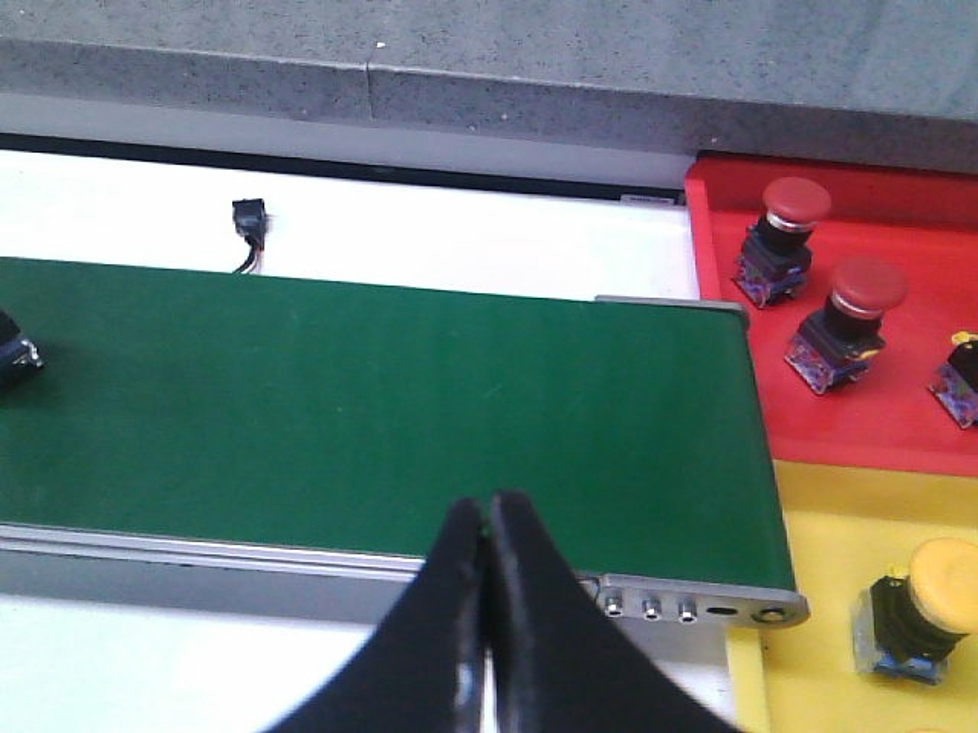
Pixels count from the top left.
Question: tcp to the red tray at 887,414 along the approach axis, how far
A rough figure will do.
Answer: ~11 inches.

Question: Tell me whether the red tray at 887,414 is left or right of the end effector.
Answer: Right.

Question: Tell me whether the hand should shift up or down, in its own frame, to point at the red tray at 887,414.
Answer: Down.

